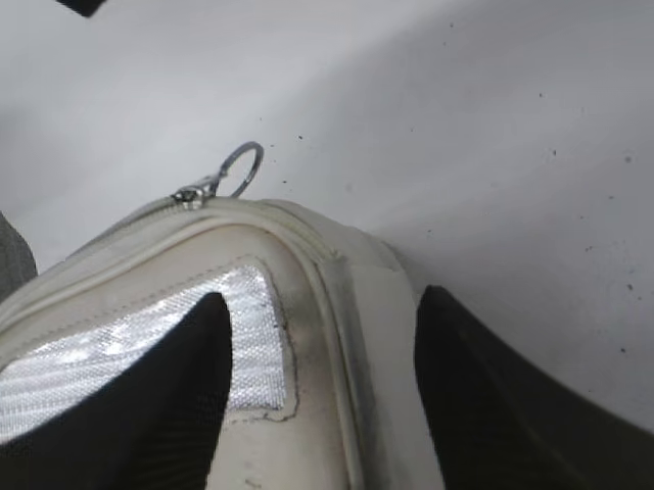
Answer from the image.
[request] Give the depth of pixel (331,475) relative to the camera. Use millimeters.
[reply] 115 millimeters
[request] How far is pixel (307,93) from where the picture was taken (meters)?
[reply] 0.294 meters
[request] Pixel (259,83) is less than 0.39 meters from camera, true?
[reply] yep
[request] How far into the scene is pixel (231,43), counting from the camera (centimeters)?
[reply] 31.5 centimeters
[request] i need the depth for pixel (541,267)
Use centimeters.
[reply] 24.1 centimeters
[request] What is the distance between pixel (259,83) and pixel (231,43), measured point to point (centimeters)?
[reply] 3.4 centimeters
